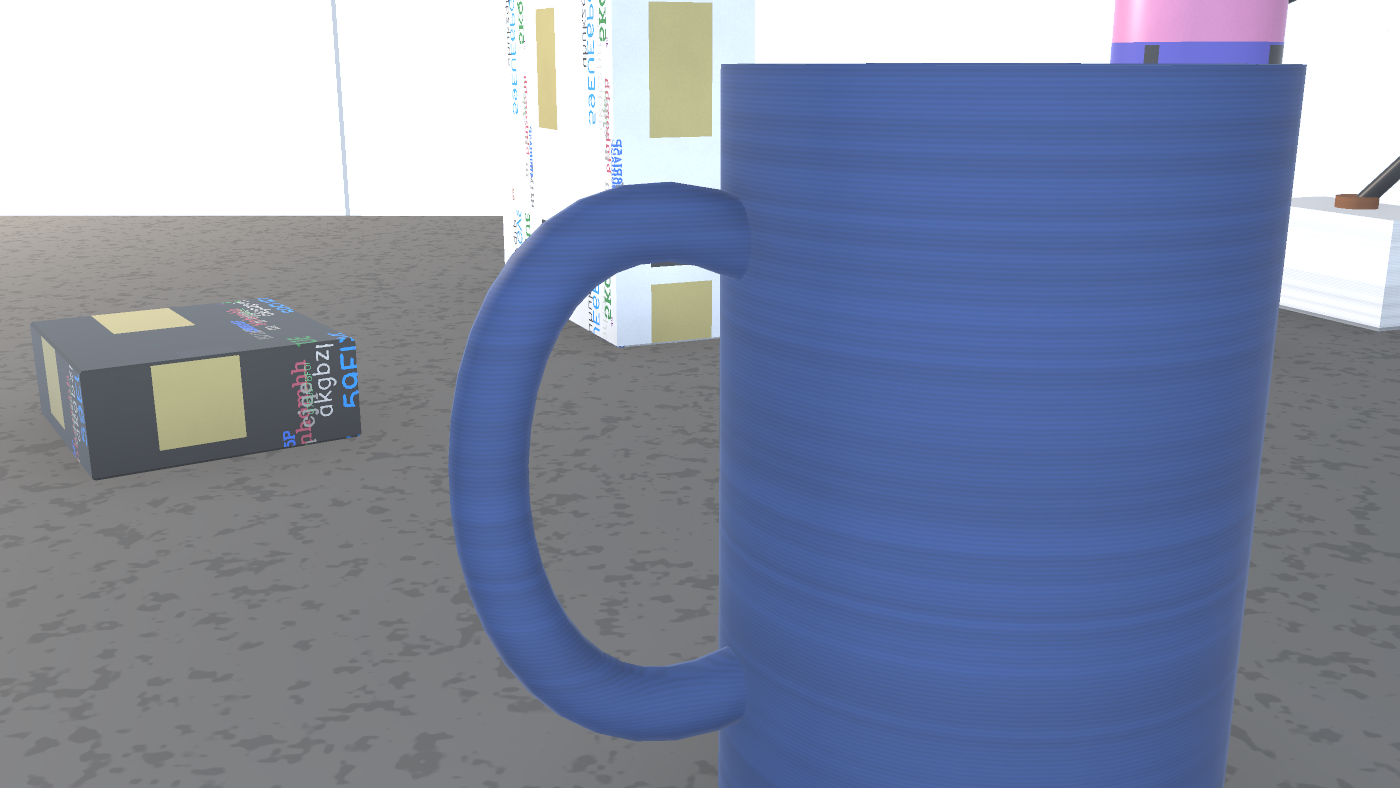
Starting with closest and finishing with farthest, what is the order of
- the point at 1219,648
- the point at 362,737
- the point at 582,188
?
the point at 1219,648
the point at 362,737
the point at 582,188

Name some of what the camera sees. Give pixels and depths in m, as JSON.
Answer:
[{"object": "mug", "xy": [934, 422], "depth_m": 0.143}]

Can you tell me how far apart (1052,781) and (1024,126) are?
0.08m

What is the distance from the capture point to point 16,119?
10.697 ft

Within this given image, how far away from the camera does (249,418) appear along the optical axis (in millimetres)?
364

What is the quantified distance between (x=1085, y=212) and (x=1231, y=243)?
0.02 m

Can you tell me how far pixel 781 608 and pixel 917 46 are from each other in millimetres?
3520

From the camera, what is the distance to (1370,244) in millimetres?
531

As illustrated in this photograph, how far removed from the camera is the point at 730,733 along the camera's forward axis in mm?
178

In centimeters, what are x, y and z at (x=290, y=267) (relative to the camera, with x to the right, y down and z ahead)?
(-22.2, -6.9, 69.8)

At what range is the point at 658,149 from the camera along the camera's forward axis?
49.0 cm

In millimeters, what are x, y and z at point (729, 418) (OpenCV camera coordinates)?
(4, 3, 168)

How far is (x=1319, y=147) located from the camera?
370.8cm

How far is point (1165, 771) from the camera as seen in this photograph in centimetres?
15.7

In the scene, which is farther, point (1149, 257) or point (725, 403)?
point (725, 403)

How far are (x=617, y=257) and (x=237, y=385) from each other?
0.24 metres

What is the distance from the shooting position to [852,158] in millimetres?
141

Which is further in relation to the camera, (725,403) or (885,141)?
(725,403)
